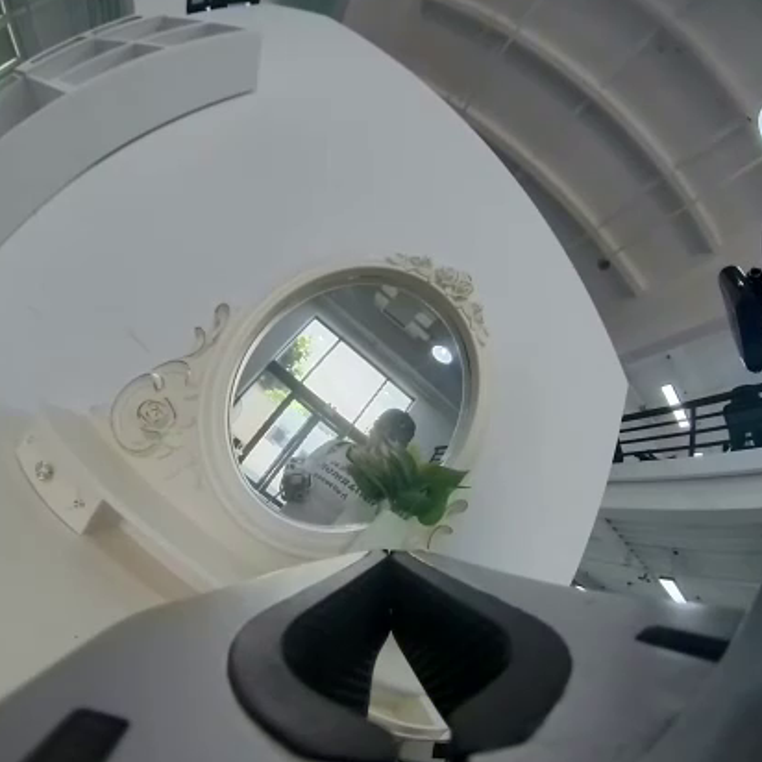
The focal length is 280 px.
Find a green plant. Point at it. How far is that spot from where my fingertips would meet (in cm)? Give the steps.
Where the fingertips would meet: pixel (410, 544), depth ≈ 11.0 cm
Green plant: pixel (393, 476), depth ≈ 41.6 cm
Forward = object depth − fingertip depth = 41.6 − 11.0 = 30.6 cm
Right of the fingertips ≈ -0.5 cm
Down from the fingertips ≈ 3.7 cm
Total distance = √(forward² + right² + down²) = √(30.6² + (-0.5)² + 3.7²) = 30.8 cm
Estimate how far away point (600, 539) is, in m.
3.051
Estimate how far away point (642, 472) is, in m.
2.250
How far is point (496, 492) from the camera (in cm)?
60.9
